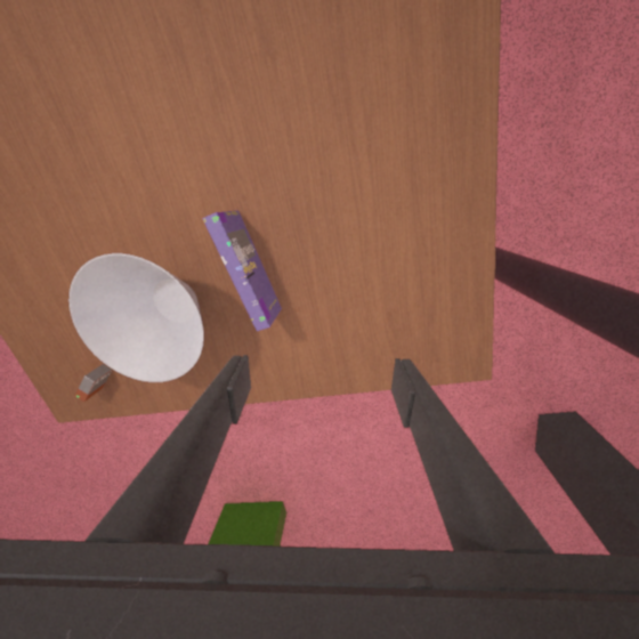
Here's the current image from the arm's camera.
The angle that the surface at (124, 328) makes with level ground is 60°.
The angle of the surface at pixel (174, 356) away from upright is 30°.
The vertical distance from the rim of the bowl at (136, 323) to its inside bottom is 8.3cm.
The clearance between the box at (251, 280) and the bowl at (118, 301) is 5.0cm.
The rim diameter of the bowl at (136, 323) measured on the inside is 16.3cm.
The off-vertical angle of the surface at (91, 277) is 29°.
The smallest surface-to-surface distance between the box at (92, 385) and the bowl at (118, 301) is 11.6cm.
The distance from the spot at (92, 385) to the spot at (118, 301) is 16.8cm.
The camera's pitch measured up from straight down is 23°.
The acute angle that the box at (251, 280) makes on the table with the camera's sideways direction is 69°.
